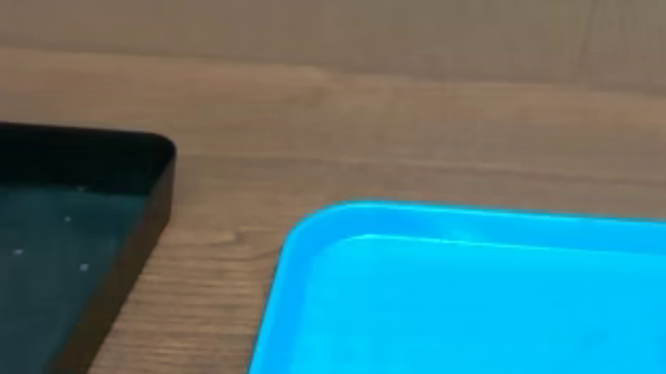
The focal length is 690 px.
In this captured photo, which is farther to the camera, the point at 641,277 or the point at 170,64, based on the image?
the point at 170,64

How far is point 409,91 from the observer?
1.897 feet

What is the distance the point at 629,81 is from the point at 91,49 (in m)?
0.487

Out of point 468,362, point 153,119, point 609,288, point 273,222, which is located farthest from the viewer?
point 153,119

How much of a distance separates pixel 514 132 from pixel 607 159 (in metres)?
0.074

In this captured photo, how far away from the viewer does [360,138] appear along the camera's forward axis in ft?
1.665

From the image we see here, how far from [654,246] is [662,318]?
0.058 meters

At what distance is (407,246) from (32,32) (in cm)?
43.4

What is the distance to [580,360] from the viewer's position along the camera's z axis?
0.321m

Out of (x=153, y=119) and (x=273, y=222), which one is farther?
(x=153, y=119)

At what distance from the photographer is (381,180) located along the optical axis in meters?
0.459

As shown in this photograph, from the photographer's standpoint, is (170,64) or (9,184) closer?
(9,184)

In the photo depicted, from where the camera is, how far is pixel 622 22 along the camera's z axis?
57.3 centimetres

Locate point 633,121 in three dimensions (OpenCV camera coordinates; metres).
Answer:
(0.249, -0.054, 0.542)

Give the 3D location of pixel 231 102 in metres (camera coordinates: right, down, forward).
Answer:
(-0.078, -0.067, 0.554)

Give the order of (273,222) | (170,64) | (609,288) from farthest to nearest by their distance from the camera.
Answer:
(170,64) > (273,222) > (609,288)

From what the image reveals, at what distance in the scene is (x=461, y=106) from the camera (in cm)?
55.7

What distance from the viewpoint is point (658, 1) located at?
560 millimetres

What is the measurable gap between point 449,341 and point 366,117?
245mm

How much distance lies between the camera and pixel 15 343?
33.1 cm

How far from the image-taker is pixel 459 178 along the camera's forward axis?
0.463m

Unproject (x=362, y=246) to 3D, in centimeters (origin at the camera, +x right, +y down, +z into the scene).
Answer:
(1.8, 3.3, 39.2)

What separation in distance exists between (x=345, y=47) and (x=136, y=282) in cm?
32.0
